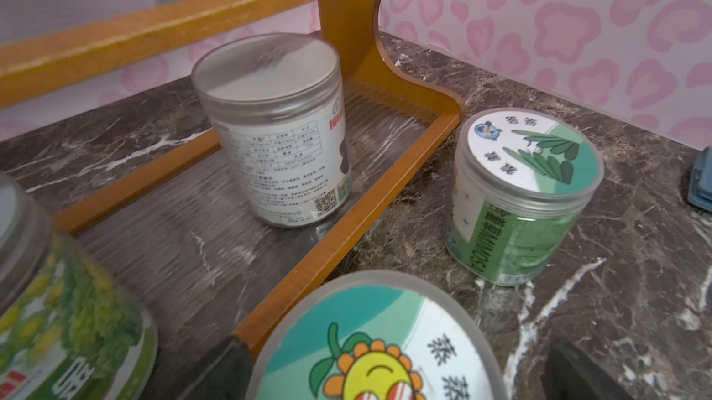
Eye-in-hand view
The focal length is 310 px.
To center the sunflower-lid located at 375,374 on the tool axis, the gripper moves 0.2 inches left and 0.4 inches down.
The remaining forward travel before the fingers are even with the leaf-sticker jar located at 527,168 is 3.6 inches.
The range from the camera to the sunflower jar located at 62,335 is 4.5 inches.
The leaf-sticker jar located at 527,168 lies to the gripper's right.
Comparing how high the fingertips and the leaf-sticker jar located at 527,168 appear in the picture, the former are lower.
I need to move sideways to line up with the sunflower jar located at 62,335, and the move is 4.9 inches left.
